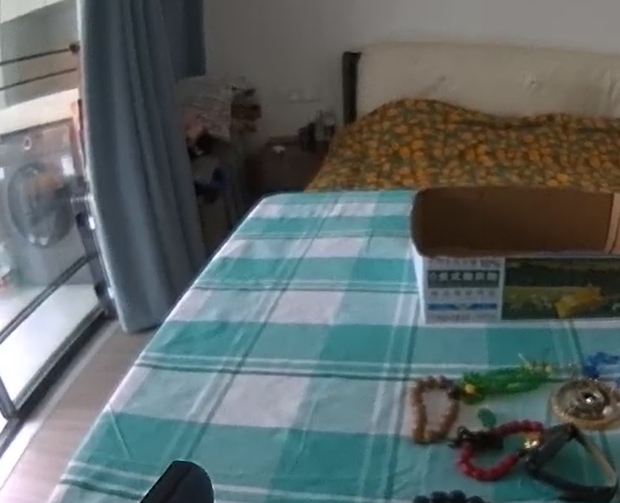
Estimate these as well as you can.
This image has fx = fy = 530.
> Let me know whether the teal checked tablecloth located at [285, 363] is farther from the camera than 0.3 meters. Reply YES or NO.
YES.
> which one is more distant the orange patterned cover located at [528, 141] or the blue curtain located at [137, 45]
The orange patterned cover.
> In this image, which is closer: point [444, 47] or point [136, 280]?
Point [136, 280].
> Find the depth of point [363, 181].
About 2.10 meters.
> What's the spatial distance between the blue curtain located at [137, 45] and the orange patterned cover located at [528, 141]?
About 1.71 meters.
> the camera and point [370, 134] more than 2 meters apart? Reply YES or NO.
YES.
